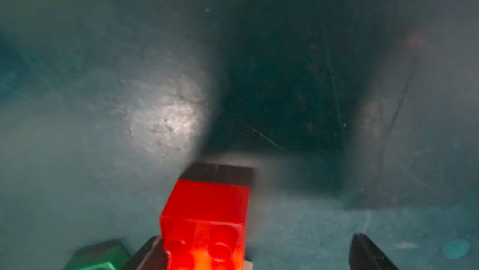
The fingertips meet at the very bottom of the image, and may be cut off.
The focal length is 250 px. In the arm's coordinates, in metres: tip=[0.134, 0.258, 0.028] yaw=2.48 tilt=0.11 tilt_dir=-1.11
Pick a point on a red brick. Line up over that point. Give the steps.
Red brick: at (203, 230)
Spot straight below the gripper: (255, 212)
Gap right in the image ≈ -0.017 m
Gap up in the image ≈ 0.009 m (measured in the arm's xy plane; from this camera angle, the point appears below the landing spot)
Image right, in the arm's axes = (cos(yaw), sin(yaw)) = (cos(2.48), sin(2.48)) = (-0.789, 0.614)
Image up, in the arm's axes = (-sin(yaw), cos(yaw)) = (-0.614, -0.789)
Move = gap right × image right + gap up × image up = -0.017 × (-0.789, 0.614) + 0.009 × (-0.614, -0.789) = (0.008, -0.018) m
New position = tip + move = (0.134, 0.258) + (0.008, -0.018) = (0.142, 0.240) m
Distance to move = √(0.008² + (-0.018)²) = 0.01970 m
Lined up before the move (within 0.02 m)? 0.01970 < 0.02, so yes
